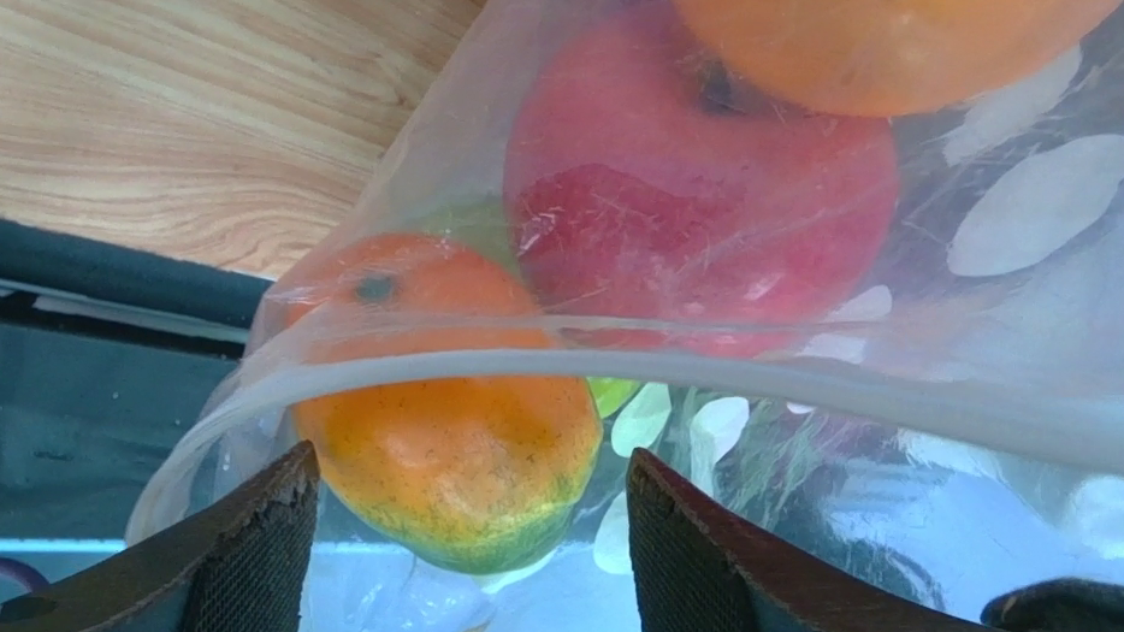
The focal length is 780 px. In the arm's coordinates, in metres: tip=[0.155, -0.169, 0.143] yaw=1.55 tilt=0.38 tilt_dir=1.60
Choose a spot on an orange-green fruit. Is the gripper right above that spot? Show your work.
Orange-green fruit: at (456, 455)
Going straight down, the gripper lands at: (463, 438)
Error right in the image ≈ -0.002 m
Error up in the image ≈ -0.003 m
Image right, in the arm's axes = (cos(yaw), sin(yaw)) = (cos(1.55), sin(1.55)) = (0.021, 1.000)
Image up, in the arm's axes = (-sin(yaw), cos(yaw)) = (-1.000, 0.021)
Move = error right × image right + error up × image up = -0.002 × (0.021, 1.000) + (-0.003) × (-1.000, 0.021) = (0.003, -0.002) m
Goal = tip + move = (0.155, -0.169) + (0.003, -0.002) = (0.158, -0.171) m
Length of the move = √(0.003² + (-0.002)²) = 0.004 m
Lined up (within 0.02 m)? 0.004 < 0.02, so yes
